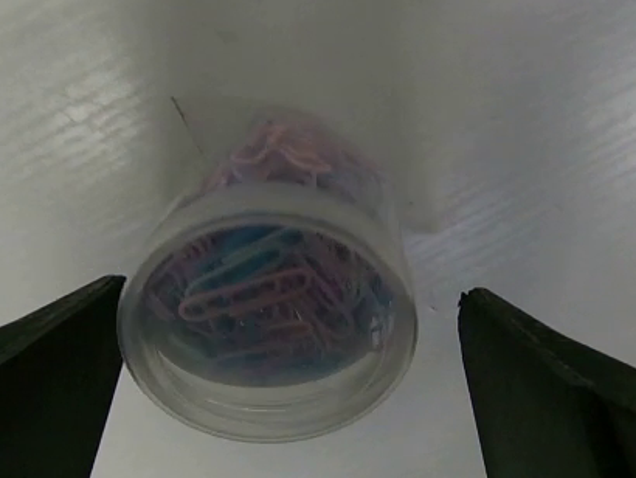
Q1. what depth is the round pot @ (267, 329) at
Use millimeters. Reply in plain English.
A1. I'd estimate 132 mm.

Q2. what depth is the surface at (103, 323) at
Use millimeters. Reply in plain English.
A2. I'd estimate 133 mm.

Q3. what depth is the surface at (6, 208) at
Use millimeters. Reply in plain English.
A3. I'd estimate 165 mm.

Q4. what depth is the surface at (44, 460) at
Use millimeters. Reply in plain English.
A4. I'd estimate 105 mm.

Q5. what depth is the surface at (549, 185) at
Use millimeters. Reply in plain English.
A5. I'd estimate 166 mm.

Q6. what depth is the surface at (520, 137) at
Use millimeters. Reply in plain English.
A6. I'd estimate 160 mm.

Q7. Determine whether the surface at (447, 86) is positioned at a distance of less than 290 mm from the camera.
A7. yes

